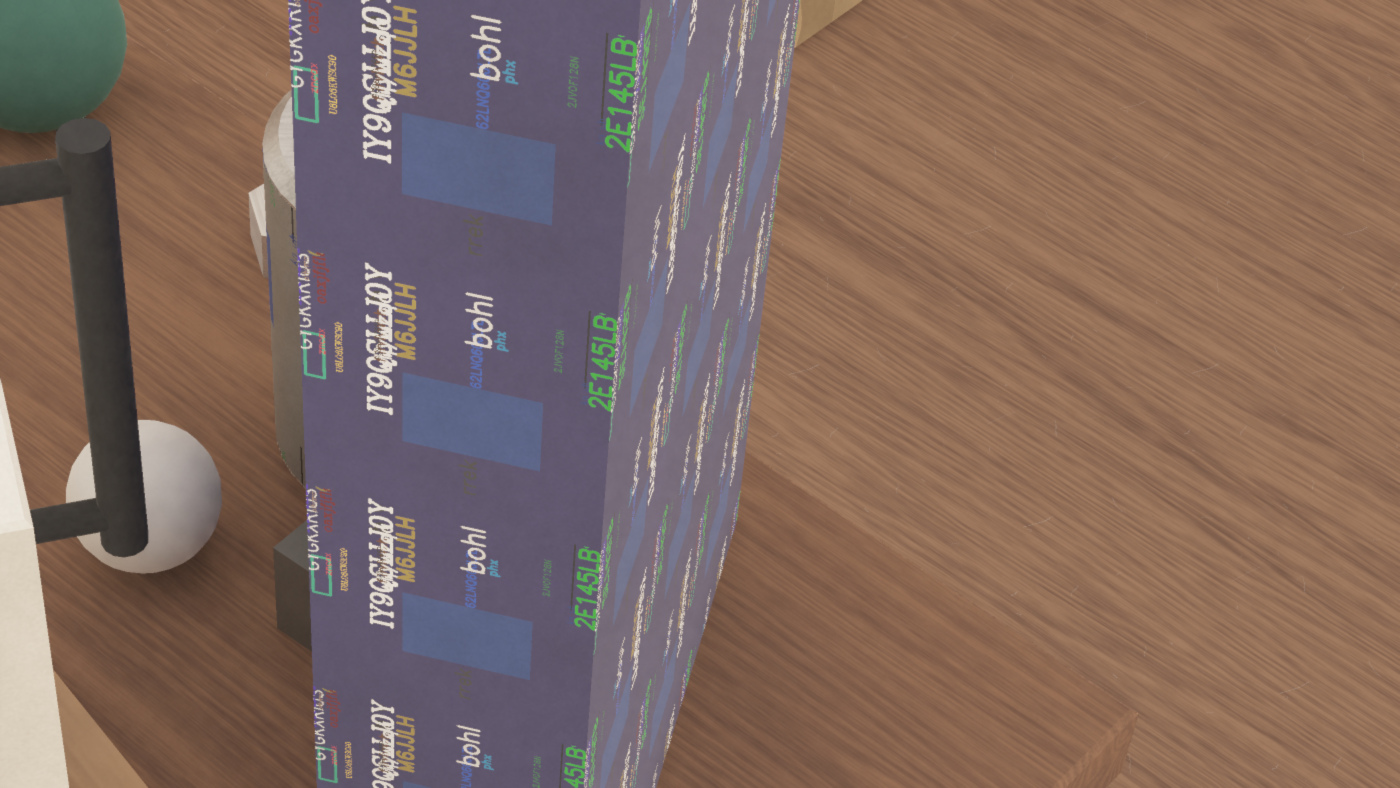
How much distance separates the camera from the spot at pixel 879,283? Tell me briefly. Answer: 2.09 m.
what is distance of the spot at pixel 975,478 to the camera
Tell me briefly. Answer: I'd say 1.96 m.
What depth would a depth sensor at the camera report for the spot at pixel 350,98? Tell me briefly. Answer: 0.47 m.
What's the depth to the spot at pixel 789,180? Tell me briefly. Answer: Estimated at 2.16 m.
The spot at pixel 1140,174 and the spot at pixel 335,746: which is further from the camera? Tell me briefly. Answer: The spot at pixel 1140,174 is the farther one.
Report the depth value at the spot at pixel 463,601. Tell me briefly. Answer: It's 0.55 m away.
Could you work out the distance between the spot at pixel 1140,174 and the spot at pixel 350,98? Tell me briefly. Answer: I get 1.77 m.
